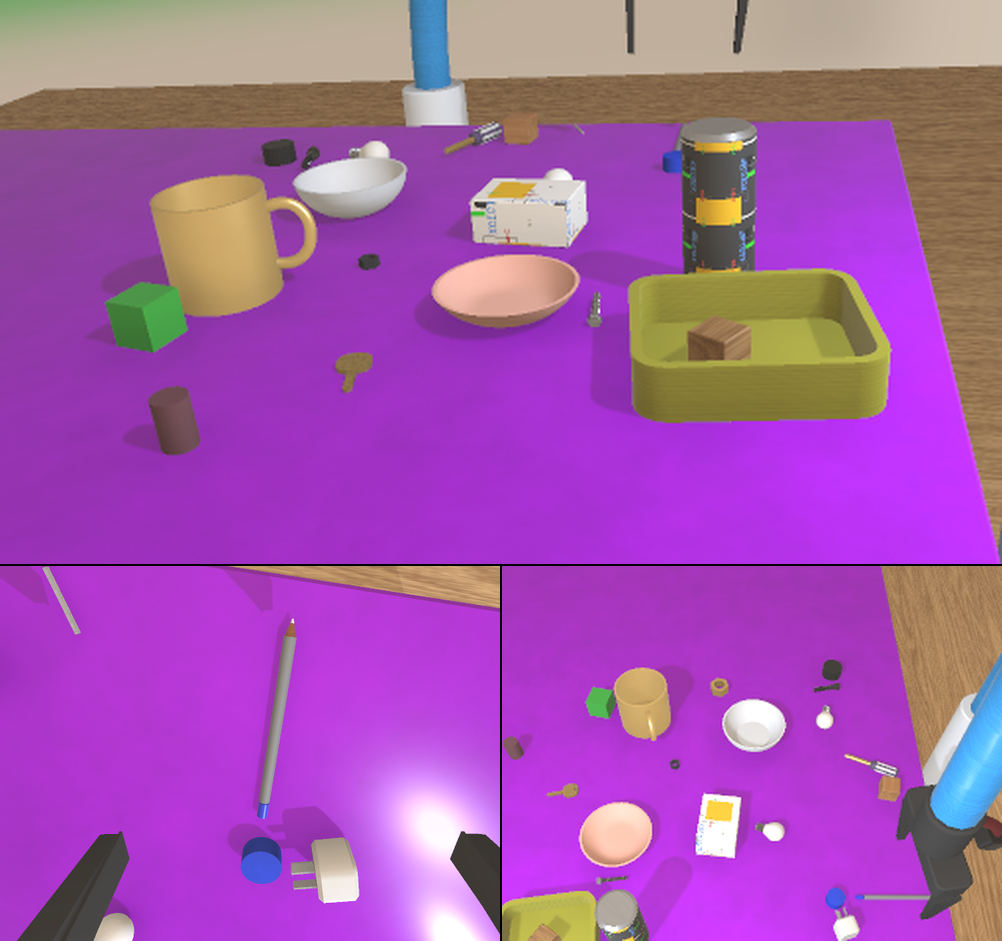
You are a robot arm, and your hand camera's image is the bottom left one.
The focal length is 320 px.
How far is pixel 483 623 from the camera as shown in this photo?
16.8cm

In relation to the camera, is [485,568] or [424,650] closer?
[424,650]

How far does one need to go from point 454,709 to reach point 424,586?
97.4 cm

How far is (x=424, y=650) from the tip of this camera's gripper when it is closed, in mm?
139

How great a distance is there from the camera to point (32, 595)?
178mm

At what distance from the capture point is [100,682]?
0.639 feet

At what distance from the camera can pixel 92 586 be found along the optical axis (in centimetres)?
17.4

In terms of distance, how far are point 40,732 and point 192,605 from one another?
5.12 inches

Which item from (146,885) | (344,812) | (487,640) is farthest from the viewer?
(146,885)

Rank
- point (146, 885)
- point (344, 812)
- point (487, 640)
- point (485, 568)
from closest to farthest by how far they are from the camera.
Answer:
point (487, 640)
point (344, 812)
point (146, 885)
point (485, 568)

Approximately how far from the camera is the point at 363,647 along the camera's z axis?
17.6cm

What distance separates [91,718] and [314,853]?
0.169 meters

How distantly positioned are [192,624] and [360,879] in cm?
21.0

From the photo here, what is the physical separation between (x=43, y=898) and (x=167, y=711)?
0.206 metres

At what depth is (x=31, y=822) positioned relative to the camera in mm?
240

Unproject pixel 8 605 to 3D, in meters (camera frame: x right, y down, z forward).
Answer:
(-0.137, -0.084, 0.182)

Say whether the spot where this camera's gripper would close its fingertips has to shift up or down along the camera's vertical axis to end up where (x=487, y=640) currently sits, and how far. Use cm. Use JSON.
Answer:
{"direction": "up", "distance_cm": 9.1}

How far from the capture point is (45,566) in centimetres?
17.2

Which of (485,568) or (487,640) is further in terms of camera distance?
(485,568)

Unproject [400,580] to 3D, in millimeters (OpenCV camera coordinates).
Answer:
(446, -510, 941)

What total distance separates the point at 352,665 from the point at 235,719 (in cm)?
7.5

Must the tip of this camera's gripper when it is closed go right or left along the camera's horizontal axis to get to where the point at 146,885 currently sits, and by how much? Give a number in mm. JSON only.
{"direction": "left", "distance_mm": 96}

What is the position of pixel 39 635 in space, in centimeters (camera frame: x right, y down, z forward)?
(-12.3, -6.9, 18.7)

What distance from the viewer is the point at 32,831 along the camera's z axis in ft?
0.798

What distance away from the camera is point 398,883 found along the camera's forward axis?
237mm

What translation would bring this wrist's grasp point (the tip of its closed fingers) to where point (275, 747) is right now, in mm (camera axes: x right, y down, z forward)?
(3, -34, 91)

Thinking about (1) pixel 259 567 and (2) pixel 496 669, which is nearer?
(2) pixel 496 669
